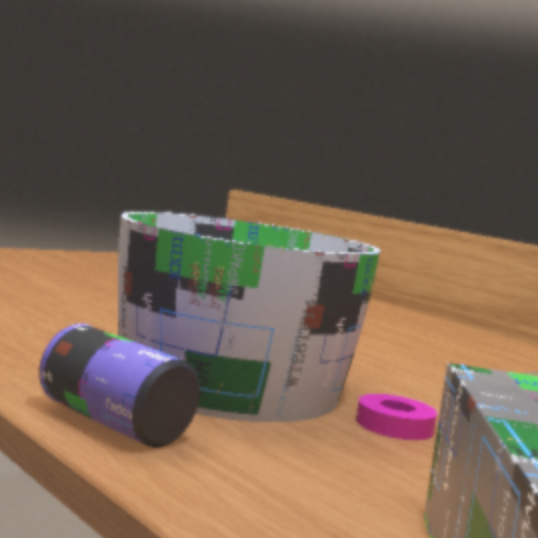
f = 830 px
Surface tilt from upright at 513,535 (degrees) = 0°
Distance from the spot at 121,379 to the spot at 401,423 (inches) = 9.9 inches
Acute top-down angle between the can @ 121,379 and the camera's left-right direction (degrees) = 40°
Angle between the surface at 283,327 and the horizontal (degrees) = 83°
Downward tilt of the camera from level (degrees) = 7°
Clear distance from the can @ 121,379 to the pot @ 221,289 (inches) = 1.1 inches
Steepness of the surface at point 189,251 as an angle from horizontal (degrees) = 88°
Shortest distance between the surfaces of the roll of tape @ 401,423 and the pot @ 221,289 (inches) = 0.8 inches
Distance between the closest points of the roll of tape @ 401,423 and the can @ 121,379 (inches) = 6.6 inches
